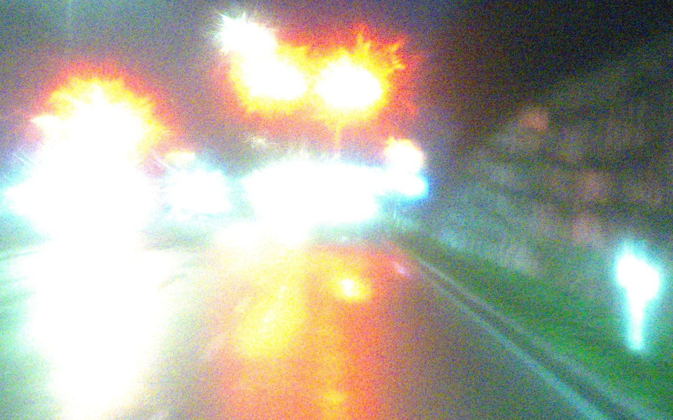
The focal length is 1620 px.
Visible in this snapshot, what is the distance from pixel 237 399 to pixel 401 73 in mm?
57321

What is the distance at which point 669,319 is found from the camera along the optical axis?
46.0 ft

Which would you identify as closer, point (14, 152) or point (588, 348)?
point (588, 348)

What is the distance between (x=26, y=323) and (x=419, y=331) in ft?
42.5

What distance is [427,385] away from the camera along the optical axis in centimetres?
1310

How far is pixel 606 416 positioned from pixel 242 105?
6804 cm

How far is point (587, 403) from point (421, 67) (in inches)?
2259

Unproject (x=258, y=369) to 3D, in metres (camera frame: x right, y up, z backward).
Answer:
(-0.68, -1.39, -14.09)

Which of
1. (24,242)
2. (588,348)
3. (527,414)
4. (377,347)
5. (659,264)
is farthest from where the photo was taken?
(24,242)

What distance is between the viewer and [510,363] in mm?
15102

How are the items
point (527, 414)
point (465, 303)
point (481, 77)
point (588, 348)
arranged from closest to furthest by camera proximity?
point (527, 414), point (588, 348), point (465, 303), point (481, 77)

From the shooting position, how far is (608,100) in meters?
21.6

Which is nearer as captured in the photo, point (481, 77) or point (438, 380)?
point (438, 380)

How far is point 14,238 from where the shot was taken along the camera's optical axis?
96.3 feet

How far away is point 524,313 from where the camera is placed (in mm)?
20179

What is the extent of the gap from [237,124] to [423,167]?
1305 centimetres

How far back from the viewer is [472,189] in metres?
68.9

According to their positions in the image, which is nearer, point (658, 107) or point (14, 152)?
point (658, 107)

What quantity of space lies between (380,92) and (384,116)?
3.25ft

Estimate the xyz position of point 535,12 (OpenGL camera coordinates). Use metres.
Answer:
(6.32, 6.21, -51.08)

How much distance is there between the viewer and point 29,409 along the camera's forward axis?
11.6m

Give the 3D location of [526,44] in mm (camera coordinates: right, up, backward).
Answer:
(6007, 5200, -50953)

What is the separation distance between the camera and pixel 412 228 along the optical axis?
227 ft
